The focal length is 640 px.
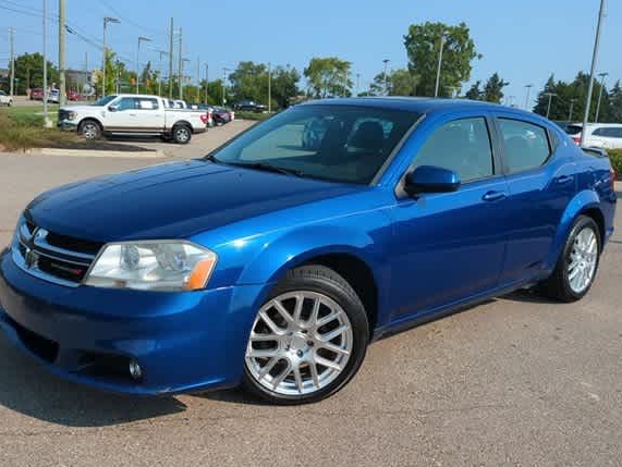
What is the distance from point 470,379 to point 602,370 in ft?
3.17

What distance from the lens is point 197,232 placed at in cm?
292

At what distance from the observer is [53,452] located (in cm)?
278

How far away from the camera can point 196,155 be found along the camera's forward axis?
20.4m

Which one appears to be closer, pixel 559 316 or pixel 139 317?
pixel 139 317

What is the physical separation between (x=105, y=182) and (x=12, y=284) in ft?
2.99

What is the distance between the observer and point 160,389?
2.86 meters

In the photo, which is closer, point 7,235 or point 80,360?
point 80,360

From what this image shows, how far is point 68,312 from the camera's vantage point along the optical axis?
284cm

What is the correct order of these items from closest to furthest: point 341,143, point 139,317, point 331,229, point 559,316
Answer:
point 139,317 < point 331,229 < point 341,143 < point 559,316

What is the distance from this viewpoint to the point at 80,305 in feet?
9.23

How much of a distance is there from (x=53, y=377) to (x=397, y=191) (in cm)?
213

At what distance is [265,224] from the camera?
3.07 meters

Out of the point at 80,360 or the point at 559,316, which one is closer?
the point at 80,360

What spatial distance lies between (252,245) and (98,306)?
28.7 inches

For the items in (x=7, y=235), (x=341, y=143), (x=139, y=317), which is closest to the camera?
(x=139, y=317)

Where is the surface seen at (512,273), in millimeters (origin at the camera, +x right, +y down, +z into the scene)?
(1440, 288, 4585)

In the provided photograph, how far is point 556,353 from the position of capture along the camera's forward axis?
14.4 feet

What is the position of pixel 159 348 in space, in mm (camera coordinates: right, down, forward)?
(-658, 501, 2789)

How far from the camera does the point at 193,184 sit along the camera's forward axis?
3.65 metres

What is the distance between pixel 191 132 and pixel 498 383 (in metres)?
22.6

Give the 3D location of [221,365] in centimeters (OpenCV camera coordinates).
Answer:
(-41, 61, 298)

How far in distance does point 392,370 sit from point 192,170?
1.76 meters
